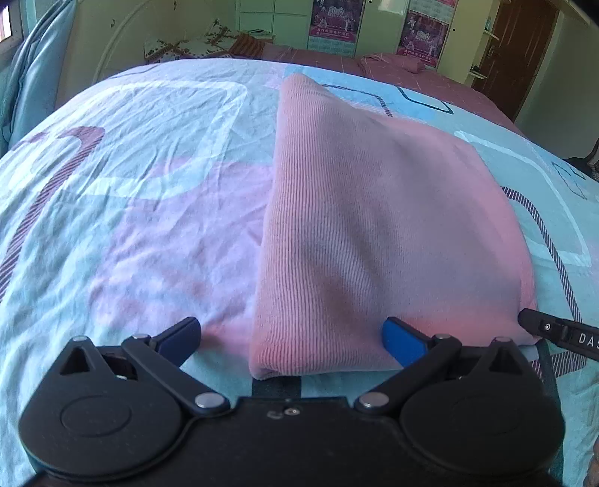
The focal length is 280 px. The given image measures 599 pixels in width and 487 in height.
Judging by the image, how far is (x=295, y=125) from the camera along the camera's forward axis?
181 mm

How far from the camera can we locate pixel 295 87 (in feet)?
0.754

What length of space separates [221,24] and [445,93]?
138.2cm

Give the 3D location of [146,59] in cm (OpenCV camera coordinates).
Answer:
(-52.9, -71.0, 72.0)

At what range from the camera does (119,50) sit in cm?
56.8

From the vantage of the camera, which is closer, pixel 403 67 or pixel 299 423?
pixel 299 423

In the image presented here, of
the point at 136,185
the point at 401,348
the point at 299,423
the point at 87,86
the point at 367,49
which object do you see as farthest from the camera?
the point at 367,49

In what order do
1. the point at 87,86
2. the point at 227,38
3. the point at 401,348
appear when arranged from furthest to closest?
the point at 227,38 → the point at 87,86 → the point at 401,348

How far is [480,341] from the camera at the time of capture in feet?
0.437

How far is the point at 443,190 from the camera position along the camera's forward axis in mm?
199

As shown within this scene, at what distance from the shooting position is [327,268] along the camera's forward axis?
0.133 metres

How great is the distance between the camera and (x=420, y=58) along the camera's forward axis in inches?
69.45

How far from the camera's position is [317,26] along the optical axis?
1.673 m

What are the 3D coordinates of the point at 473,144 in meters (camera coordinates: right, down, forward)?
(0.288, -0.177, 0.350)

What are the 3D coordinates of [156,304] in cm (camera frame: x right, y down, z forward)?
(-7.9, 2.8, 14.6)

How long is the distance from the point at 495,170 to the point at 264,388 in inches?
16.08

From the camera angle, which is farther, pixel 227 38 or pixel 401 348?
pixel 227 38

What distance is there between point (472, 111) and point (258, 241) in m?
1.529

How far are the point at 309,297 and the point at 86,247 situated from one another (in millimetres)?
157

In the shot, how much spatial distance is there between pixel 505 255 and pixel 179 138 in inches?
12.27

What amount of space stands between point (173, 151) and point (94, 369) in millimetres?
217

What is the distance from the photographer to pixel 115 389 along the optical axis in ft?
0.181

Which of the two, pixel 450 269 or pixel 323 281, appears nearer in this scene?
pixel 323 281
